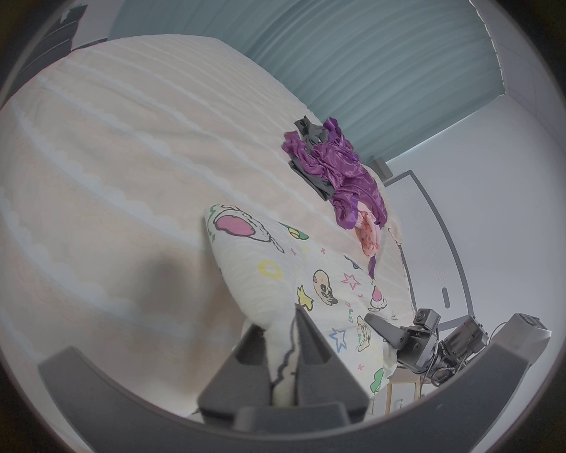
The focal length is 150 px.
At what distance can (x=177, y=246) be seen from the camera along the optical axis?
0.371 ft

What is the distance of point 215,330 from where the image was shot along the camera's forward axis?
10.4 centimetres

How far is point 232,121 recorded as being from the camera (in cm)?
24.5

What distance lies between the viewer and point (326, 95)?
3.394 ft

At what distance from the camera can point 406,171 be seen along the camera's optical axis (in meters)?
1.316

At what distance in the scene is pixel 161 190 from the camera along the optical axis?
0.402 feet

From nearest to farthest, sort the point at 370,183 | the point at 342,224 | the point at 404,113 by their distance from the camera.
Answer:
the point at 342,224 < the point at 370,183 < the point at 404,113

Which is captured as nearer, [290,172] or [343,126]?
[290,172]

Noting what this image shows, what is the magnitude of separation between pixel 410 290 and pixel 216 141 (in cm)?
143.6

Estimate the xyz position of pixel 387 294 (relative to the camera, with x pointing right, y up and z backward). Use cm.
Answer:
(38.2, -24.6, -46.0)

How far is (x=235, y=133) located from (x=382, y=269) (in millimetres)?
618

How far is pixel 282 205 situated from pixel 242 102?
29.5 cm

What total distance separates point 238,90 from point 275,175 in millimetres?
306

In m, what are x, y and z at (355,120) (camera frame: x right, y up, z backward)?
(0.710, 1.020, -1.198)

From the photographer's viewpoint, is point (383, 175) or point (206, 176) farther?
point (383, 175)

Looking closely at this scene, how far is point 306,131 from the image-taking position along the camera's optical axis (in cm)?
48.2

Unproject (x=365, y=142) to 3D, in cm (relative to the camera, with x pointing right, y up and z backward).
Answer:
(89.7, 91.1, -139.9)

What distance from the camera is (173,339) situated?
0.268 ft

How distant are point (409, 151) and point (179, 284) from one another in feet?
7.186

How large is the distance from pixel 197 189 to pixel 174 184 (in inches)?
0.97

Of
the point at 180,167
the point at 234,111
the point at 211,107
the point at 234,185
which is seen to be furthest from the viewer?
the point at 234,111

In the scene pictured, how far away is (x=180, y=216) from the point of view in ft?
0.414

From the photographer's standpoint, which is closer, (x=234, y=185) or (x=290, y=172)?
(x=234, y=185)
